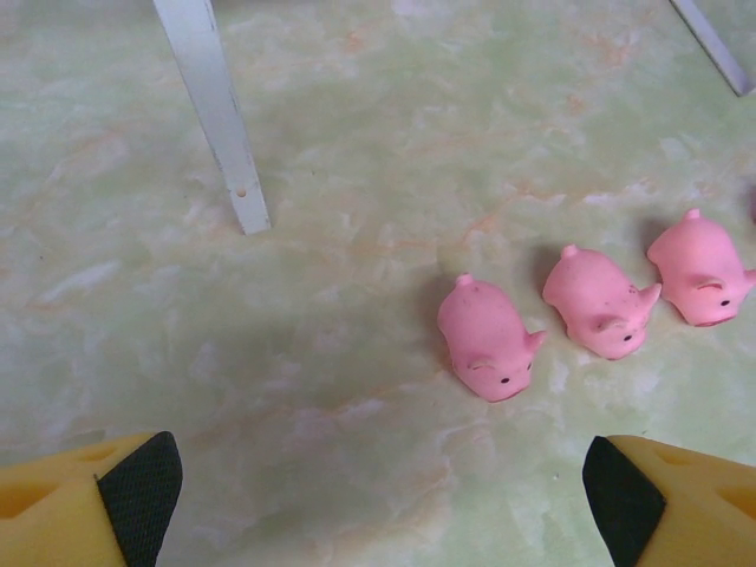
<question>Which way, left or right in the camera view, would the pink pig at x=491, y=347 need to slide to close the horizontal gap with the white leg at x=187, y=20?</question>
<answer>left</answer>
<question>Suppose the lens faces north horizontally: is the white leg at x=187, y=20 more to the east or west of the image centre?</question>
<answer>west</answer>
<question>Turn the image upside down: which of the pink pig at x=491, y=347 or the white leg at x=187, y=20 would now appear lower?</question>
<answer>the white leg</answer>
